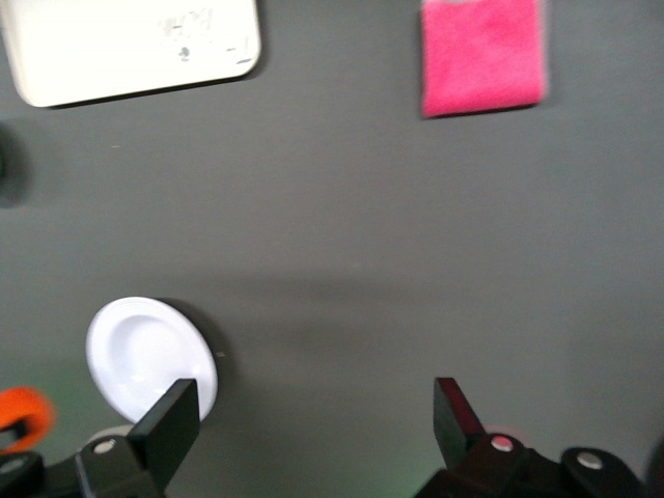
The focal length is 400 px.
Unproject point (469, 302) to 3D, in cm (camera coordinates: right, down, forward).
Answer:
(16.3, 6.3, 48.5)

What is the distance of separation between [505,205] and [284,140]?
273mm

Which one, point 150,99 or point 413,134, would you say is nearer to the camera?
point 413,134

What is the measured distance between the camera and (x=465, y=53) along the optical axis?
16.23 inches

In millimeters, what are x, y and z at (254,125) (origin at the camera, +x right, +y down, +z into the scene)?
(-101, -158, 505)

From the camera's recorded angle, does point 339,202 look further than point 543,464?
Yes

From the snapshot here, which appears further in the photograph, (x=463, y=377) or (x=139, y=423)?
(x=463, y=377)

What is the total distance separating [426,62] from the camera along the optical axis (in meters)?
0.424

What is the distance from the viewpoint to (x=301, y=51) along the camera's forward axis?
0.469m

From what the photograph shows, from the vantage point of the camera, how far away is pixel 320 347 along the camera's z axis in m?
0.552

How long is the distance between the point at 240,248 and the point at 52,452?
59.8 centimetres

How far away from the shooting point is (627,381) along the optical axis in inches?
18.02

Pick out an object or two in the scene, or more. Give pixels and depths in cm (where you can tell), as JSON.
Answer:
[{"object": "orange", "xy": [21, 410]}, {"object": "plate", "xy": [145, 358], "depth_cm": 62.1}]

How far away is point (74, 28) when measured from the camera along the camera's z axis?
0.538 meters

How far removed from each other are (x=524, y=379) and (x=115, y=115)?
643 mm

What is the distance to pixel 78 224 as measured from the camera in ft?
2.026

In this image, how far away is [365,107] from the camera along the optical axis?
0.465m

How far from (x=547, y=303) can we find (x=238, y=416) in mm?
467
